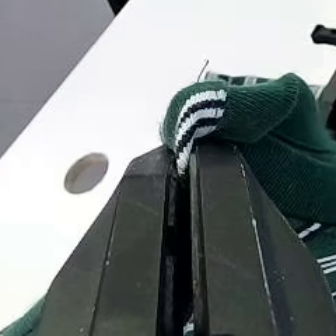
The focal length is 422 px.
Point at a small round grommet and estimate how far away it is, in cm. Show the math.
Pixel: (86, 173)
Opposite edges: (66, 191), (105, 157)
Apparent size = √((105 - 66)² + (191 - 157)²) = 52 px
Real size ≈ 5.2 cm
Depth = focal length · real size / apparent size = 422 · 5.2 / 52 = 42.2 cm
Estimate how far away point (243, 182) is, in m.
0.073
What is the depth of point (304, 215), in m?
0.119
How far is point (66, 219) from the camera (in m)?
0.398
